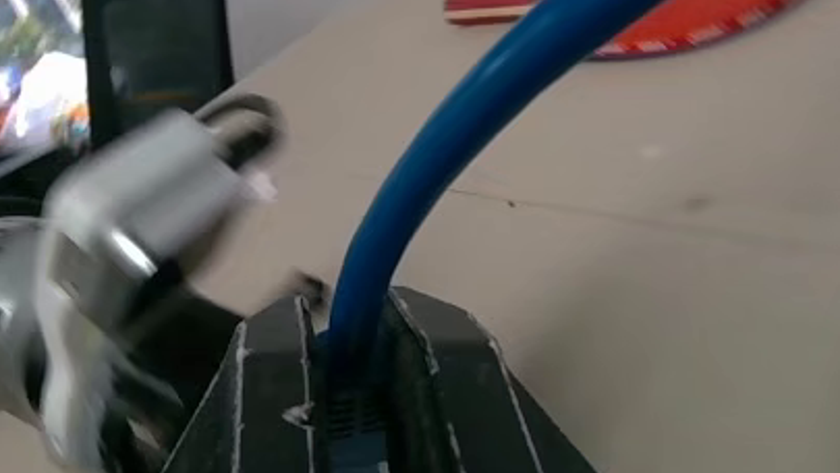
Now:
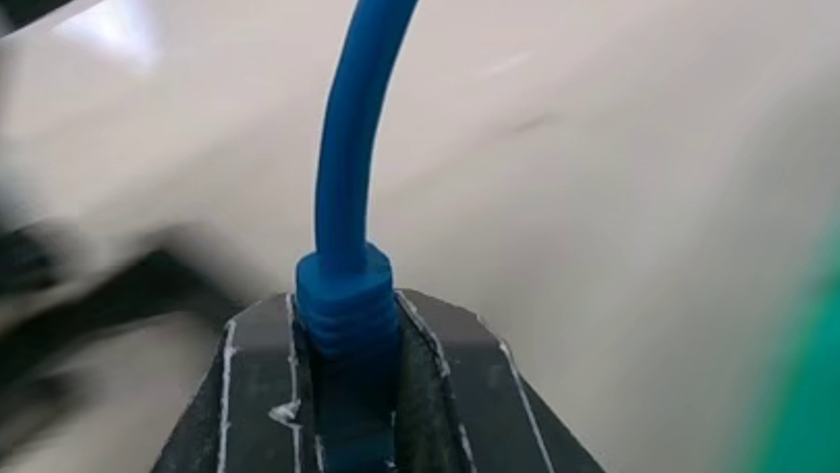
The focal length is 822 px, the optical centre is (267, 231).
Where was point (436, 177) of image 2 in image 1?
[606, 271]
